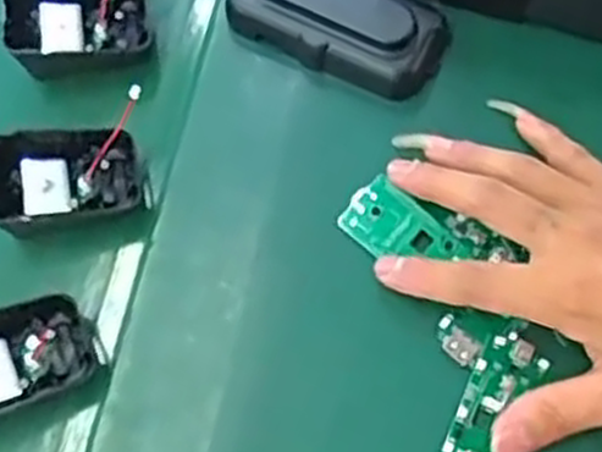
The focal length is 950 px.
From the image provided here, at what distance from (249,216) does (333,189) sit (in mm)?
41

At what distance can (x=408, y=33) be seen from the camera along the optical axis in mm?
446

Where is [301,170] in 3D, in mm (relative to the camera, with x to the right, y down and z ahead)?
(0, -27, 448)

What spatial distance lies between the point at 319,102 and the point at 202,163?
64mm

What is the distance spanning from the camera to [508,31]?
47.0cm

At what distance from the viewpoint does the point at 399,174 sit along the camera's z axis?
0.436 metres

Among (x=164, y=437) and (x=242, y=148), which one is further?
(x=242, y=148)

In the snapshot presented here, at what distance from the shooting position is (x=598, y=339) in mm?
381

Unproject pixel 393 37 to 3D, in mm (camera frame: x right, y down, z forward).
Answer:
(44, -90, 443)

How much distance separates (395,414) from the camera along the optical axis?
428mm

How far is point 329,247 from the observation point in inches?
17.32

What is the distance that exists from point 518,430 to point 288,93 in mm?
189

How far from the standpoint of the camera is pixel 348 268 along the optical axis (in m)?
0.437

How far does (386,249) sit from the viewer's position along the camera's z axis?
1.426 ft

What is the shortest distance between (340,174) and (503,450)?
14.3 cm

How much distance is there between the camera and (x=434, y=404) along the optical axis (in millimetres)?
427

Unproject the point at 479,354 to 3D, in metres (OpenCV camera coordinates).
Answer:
(0.078, 0.056, 0.414)

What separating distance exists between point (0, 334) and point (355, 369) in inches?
6.16

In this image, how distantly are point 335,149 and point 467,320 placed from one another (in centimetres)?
10.2
